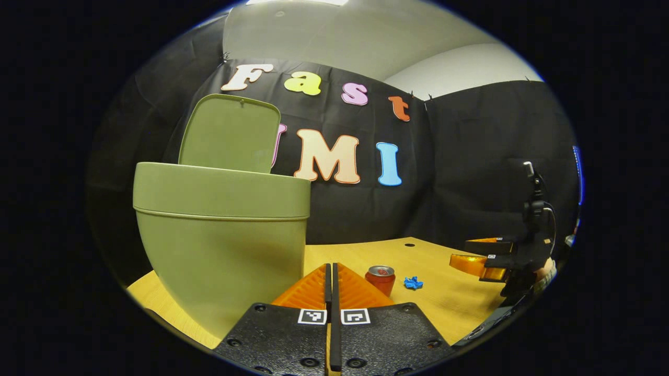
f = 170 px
Between the red pop can @ (380, 278) and the green garbage bin @ (219, 235), what's the distance? Measure in cm. A rough figure will do. Answer: 27
i need the depth for the red pop can @ (380, 278)
Measure in cm. A rough figure will do. Answer: 25
depth from camera for the green garbage bin @ (219, 235)
Measure in cm. A rough figure will do. Answer: 11
How far does the small blue crumpled paper @ (413, 283) lie from the point of view of this shot? Measure in cm. A rough figure will do. Answer: 32
What depth does the camera see pixel (382, 273) at? Measure in cm. A rough figure will do. Answer: 27
